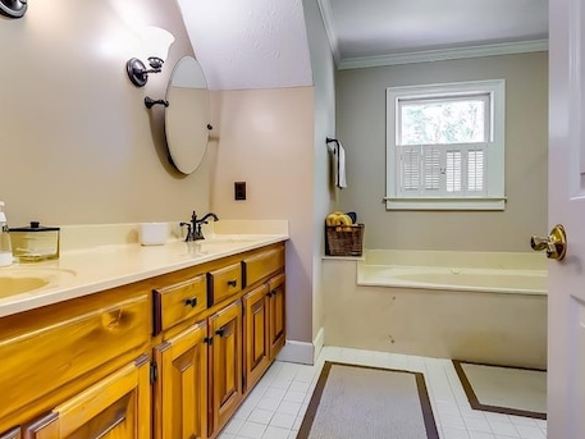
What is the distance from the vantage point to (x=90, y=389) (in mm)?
777

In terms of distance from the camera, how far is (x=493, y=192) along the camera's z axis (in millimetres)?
3121

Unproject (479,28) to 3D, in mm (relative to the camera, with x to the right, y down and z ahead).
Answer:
(1464, -1494, 2812)

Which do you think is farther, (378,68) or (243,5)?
(378,68)

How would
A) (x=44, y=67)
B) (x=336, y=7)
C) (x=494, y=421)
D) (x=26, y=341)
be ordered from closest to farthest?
(x=26, y=341) < (x=44, y=67) < (x=494, y=421) < (x=336, y=7)

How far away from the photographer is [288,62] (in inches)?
83.1

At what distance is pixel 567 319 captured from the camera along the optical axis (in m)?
0.65

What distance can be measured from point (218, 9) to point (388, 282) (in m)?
2.01

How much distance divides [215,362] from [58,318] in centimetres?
76

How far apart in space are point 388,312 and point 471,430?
36.5 inches

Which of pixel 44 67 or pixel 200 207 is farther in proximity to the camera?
pixel 200 207

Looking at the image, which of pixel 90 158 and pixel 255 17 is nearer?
pixel 90 158

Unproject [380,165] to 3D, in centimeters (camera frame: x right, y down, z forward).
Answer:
(82, -50, 334)

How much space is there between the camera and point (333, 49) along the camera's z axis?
3061 mm

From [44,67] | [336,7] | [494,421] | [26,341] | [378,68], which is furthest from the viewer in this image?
[378,68]

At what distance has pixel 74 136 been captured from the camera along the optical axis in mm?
1332

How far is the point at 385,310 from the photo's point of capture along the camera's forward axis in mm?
2459

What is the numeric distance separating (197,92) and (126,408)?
1.72 metres

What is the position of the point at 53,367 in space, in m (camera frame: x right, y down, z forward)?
(-0.46, 0.28, 0.69)

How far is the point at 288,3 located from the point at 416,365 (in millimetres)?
2221

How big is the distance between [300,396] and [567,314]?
4.89ft

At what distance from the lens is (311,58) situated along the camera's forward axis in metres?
2.14

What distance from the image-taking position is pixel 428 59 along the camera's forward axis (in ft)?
10.5
